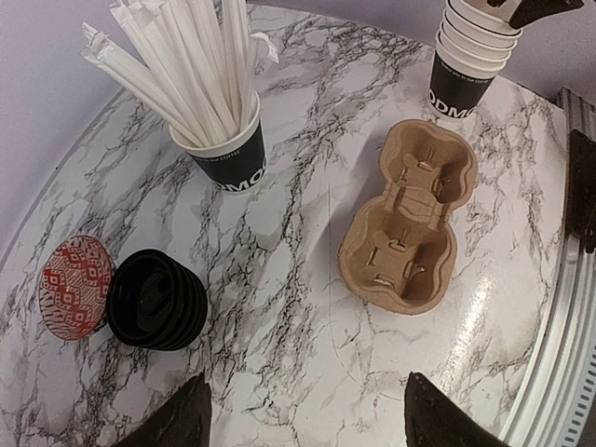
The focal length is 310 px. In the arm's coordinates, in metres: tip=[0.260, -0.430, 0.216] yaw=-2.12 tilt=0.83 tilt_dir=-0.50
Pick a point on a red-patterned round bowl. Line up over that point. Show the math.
Red-patterned round bowl: at (75, 279)
Going straight down, the gripper lands at: (318, 367)
Gap right in the picture ≈ -0.293 m
Gap up in the picture ≈ 0.080 m
Picture right, in the arm's axes = (cos(yaw), sin(yaw)) = (cos(-2.12), sin(-2.12)) = (-0.522, -0.853)
Picture up, in the arm's axes = (-sin(yaw), cos(yaw)) = (0.853, -0.522)
Move = gap right · picture right + gap up · picture up = -0.293 · (-0.522, -0.853) + 0.080 · (0.853, -0.522) = (0.221, 0.208) m
Goal = tip + move = (0.260, -0.430) + (0.221, 0.208) = (0.481, -0.222) m
Length of the move = √(0.221² + 0.208²) = 0.303 m
Already lined up (within 0.02 m)? 0.303 ≥ 0.02, so no
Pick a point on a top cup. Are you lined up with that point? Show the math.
Top cup: at (485, 20)
Going straight down, the gripper lands at: (318, 367)
Gap right in the picture ≈ 0.172 m
Gap up in the picture ≈ 0.278 m
Picture right, in the arm's axes = (cos(yaw), sin(yaw)) = (cos(-2.12), sin(-2.12)) = (-0.522, -0.853)
Picture up, in the arm's axes = (-sin(yaw), cos(yaw)) = (0.853, -0.522)
Move = gap right · picture right + gap up · picture up = 0.172 · (-0.522, -0.853) + 0.278 · (0.853, -0.522) = (0.147, -0.292) m
Goal = tip + move = (0.260, -0.430) + (0.147, -0.292) = (0.407, -0.722) m
Length of the move = √(0.147² + (-0.292)²) = 0.327 m
Lined up (within 0.02 m)? 0.327 ≥ 0.02, so no
